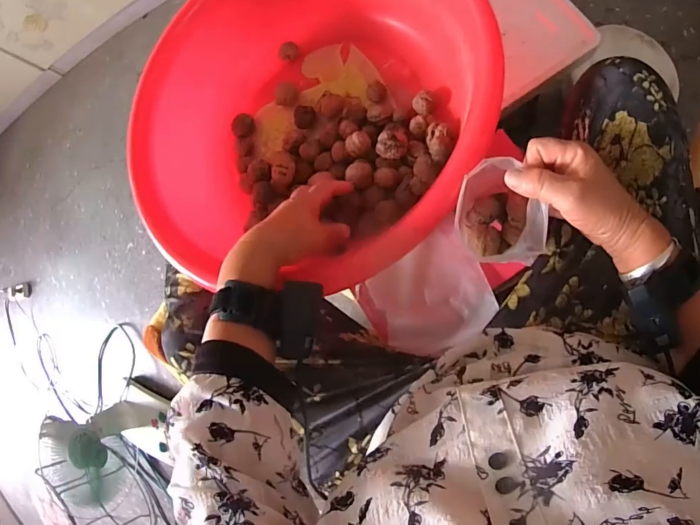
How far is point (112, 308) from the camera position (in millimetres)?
1235

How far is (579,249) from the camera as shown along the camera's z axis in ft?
1.292

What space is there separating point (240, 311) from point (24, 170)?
1876 millimetres

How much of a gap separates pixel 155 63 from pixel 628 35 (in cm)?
84.3

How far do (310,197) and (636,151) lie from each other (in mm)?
338

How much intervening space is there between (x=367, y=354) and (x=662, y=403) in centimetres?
32.9

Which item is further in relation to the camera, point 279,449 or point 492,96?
point 492,96

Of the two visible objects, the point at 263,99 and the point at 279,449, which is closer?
the point at 279,449

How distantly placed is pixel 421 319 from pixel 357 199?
163 mm

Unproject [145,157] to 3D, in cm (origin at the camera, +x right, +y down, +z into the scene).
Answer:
(-29.0, -13.5, 56.0)

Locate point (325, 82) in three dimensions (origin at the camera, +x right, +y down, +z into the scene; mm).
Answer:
(-43, -268, 627)

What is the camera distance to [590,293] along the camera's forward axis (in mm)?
386

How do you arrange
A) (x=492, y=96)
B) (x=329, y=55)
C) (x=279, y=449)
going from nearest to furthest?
(x=279, y=449) < (x=492, y=96) < (x=329, y=55)

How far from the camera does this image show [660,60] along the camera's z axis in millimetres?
607

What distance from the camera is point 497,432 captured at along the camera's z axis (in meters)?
0.272

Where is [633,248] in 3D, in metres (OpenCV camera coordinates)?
(0.240, -0.006, 0.322)

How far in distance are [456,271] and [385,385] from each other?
0.164 metres

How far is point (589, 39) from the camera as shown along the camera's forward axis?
1.613 ft

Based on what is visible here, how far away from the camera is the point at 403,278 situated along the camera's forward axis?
0.548 m

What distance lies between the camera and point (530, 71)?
0.532 meters

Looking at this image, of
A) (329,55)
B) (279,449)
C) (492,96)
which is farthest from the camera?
(329,55)

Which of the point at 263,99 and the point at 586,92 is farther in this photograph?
the point at 263,99

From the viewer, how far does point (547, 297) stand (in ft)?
1.326
